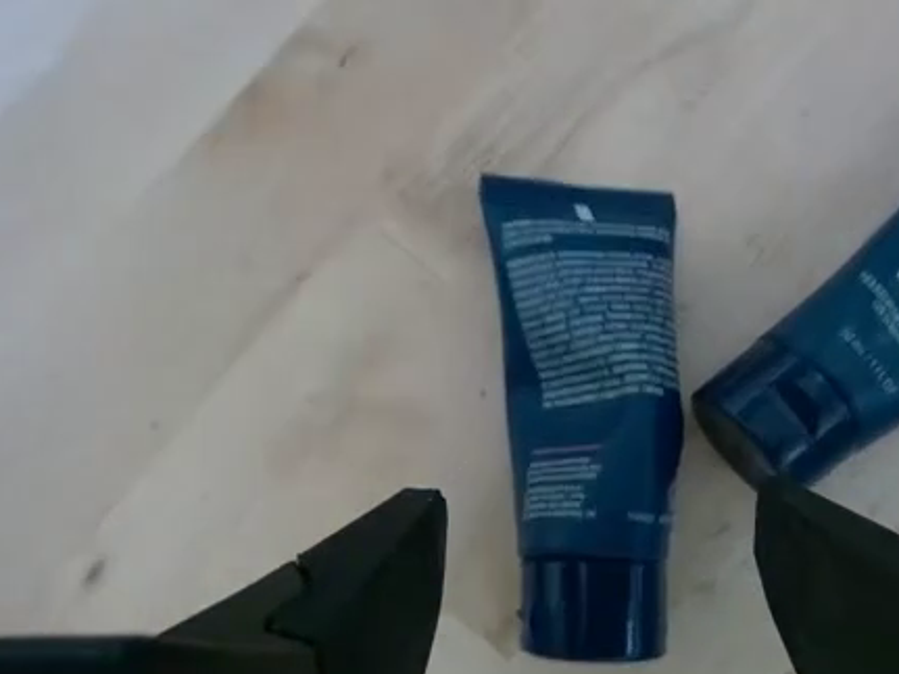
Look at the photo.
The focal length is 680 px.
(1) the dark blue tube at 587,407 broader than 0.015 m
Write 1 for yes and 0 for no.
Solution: 1
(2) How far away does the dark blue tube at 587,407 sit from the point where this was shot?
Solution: 0.129 m.
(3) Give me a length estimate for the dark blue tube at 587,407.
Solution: I'd guess 0.094 m.
